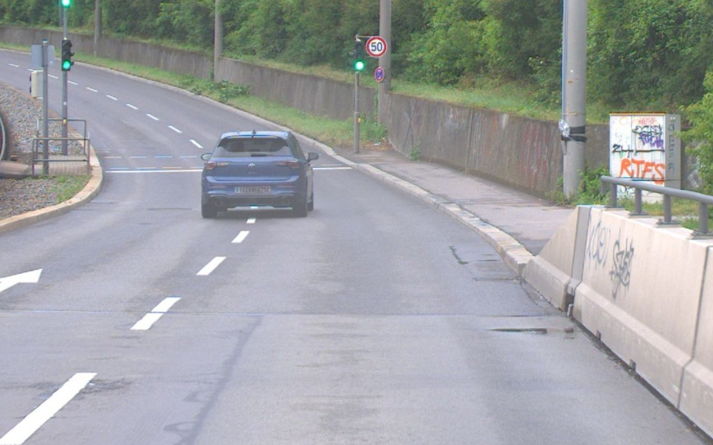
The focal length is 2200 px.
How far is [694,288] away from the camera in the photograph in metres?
12.6

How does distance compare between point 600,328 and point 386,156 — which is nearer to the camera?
point 600,328

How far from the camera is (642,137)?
1458 inches

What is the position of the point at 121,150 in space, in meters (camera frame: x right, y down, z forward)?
(-6.59, -2.01, 61.97)

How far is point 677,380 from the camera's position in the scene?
41.4 feet

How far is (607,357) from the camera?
1488cm

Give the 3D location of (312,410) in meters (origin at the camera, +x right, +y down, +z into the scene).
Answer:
(-0.24, 1.01, 11.99)

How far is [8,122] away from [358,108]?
11.4 m

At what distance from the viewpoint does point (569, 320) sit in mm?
17516

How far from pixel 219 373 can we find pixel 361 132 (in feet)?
169

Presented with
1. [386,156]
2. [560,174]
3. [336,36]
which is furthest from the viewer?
[336,36]

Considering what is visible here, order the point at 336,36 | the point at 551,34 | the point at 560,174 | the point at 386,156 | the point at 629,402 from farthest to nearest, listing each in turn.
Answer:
the point at 336,36
the point at 386,156
the point at 551,34
the point at 560,174
the point at 629,402

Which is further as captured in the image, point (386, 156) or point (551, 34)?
point (386, 156)

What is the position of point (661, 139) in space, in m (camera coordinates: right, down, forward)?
(5.11, -1.38, 36.77)

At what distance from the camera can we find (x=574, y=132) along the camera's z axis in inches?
1564

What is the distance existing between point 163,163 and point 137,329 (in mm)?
40837

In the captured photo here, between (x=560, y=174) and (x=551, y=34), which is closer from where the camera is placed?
(x=560, y=174)

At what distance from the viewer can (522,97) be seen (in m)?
48.2

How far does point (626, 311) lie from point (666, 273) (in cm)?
160

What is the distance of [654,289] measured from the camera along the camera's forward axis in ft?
47.1

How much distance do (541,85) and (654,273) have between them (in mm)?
40616

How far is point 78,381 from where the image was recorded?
1326 cm

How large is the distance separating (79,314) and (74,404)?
5.48 m
